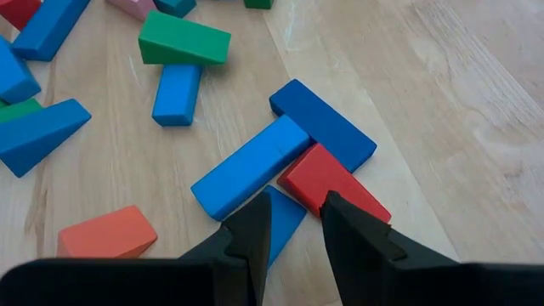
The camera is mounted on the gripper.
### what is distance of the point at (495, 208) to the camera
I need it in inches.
about 6.0 in

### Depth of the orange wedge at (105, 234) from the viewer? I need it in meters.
about 0.153 m

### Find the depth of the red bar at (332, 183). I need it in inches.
about 5.9 in

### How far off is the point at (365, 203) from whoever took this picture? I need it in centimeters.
about 15.2 cm

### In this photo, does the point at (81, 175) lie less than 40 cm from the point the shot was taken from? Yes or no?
yes

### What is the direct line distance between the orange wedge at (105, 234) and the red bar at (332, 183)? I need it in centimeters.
about 13.0 cm

